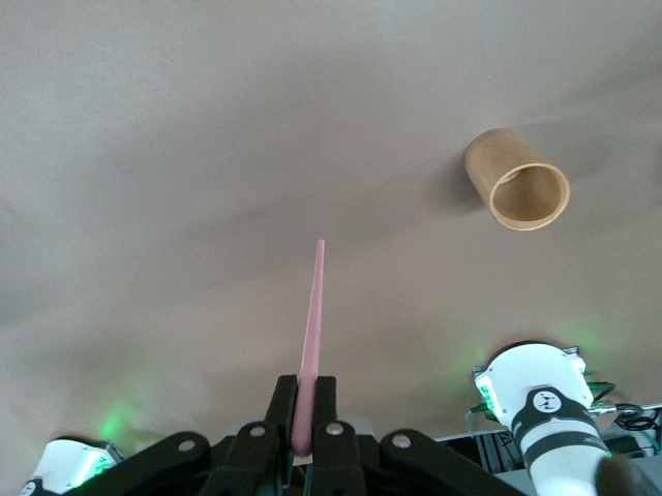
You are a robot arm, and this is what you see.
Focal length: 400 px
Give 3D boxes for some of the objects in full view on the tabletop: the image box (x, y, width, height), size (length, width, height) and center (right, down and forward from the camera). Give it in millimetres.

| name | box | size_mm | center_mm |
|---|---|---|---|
| wooden cup | [464, 129, 106, 101] | [88, 79, 124] | [214, -87, 477] |

